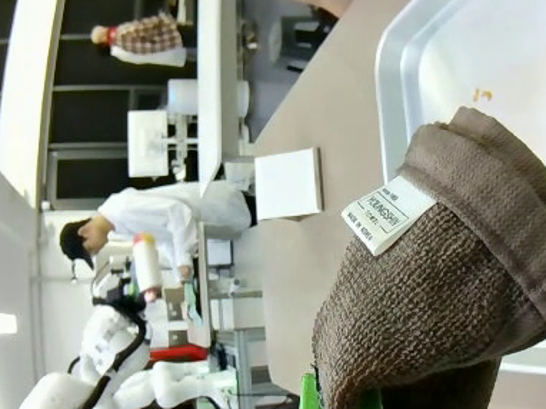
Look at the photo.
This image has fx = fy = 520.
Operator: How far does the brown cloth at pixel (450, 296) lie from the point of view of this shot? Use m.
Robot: Roughly 0.116 m
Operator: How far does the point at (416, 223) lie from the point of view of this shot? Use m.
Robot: Roughly 0.124 m
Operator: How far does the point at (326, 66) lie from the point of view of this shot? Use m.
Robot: Roughly 0.808 m
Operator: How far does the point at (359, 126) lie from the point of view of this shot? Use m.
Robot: Roughly 0.691 m
